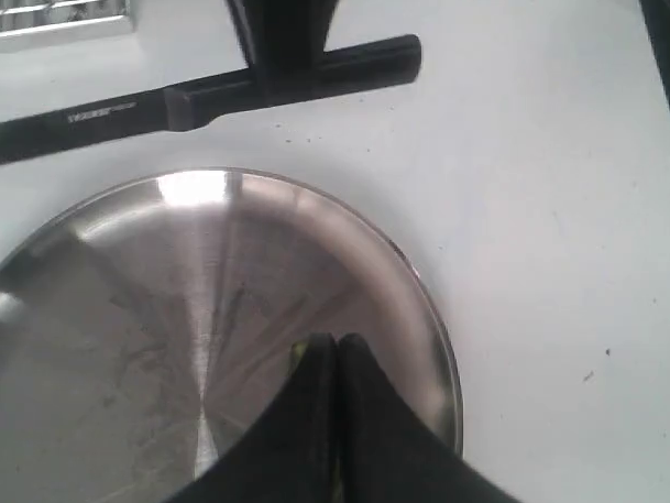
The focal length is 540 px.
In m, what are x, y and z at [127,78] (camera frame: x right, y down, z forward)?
(-0.138, -0.115, 0.357)

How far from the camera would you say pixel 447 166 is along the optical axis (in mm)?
335

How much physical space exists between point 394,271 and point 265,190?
0.09 metres

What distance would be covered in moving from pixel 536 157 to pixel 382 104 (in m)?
0.10

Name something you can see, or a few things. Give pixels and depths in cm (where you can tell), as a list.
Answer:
- knife (200, 99)
- holder (46, 11): 36.7 cm

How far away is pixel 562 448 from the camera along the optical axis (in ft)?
0.89

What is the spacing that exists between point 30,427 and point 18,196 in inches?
5.28

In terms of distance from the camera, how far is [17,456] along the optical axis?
267 millimetres

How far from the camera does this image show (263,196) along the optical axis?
1.045 feet

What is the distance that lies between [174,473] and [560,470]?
18.5 cm

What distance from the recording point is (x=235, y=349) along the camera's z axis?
287 millimetres

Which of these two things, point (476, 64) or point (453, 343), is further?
point (476, 64)

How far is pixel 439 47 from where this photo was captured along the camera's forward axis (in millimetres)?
374

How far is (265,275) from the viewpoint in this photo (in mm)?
303

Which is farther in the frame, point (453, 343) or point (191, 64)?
point (191, 64)

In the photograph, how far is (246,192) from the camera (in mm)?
320

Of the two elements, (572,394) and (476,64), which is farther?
(476,64)

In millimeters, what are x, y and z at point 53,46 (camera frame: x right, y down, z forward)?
(-192, -140, 366)
